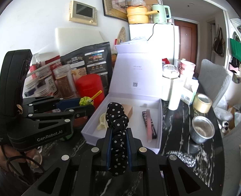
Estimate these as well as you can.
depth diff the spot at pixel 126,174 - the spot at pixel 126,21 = -28.5 in
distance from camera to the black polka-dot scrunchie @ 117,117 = 5.2 in
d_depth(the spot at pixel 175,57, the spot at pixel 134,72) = 16.1 in
